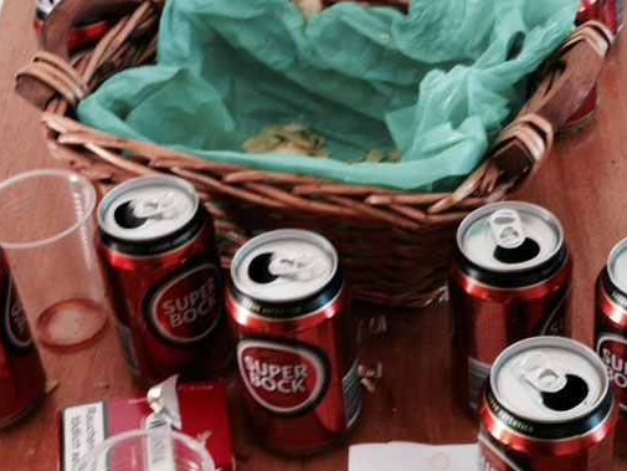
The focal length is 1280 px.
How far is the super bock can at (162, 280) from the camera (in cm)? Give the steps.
Edges: (145, 176), (187, 381)
Actual size ~ 14.4 cm
Apparent size = sqrt((187 - 145)**2 + (381 - 176)**2) = 209 px
Depth = focal length * actual size / apparent size = 1280 * 14.4 / 209 = 88.2 cm
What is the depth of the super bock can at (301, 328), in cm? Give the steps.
Edges: (276, 231), (314, 453)
Actual size ~ 14.8 cm
Apparent size = sqrt((314 - 276)**2 + (453 - 231)**2) = 225 px
Depth = focal length * actual size / apparent size = 1280 * 14.8 / 225 = 84.2 cm
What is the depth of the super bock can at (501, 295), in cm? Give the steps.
Edges: (476, 210), (476, 414)
Actual size ~ 13.3 cm
Apparent size = 414 - 210 = 204 px
Depth = focal length * actual size / apparent size = 1280 * 13.3 / 204 = 83.5 cm
